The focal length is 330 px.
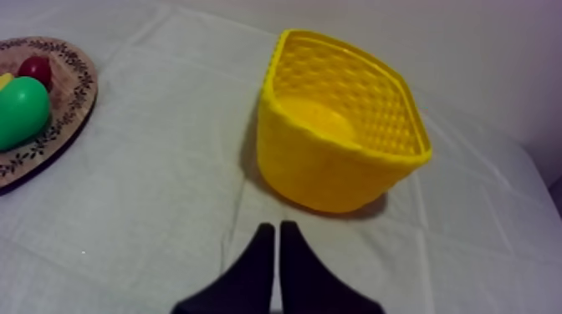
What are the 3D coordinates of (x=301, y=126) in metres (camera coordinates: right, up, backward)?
(0.009, 0.026, -0.261)

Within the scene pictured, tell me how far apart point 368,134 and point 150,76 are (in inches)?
12.21

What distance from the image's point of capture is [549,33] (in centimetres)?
52.5

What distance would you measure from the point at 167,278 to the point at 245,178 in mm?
139

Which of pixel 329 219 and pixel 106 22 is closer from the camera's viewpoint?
pixel 329 219

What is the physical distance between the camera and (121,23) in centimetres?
48.2

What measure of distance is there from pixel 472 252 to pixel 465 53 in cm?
43.6

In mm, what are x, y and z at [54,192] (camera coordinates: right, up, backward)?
(-226, -33, -252)

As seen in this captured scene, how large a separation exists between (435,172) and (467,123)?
26.0 centimetres

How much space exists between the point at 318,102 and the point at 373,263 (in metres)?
0.25

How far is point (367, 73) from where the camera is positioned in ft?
1.42

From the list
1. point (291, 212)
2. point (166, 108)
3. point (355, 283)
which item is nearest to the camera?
point (355, 283)

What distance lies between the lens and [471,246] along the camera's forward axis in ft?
1.25

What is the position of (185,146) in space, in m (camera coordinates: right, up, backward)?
(-0.115, 0.013, -0.346)

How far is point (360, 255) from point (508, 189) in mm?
396

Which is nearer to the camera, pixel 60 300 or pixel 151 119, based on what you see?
pixel 60 300

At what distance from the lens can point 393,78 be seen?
1.352 feet

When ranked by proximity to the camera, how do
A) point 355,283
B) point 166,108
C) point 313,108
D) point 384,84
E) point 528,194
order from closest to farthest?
1. point 355,283
2. point 166,108
3. point 384,84
4. point 313,108
5. point 528,194

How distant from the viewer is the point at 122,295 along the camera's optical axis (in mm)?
218

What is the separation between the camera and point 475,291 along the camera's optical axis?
1.083 feet

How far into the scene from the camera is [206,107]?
40.3cm

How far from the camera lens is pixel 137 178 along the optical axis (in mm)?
298
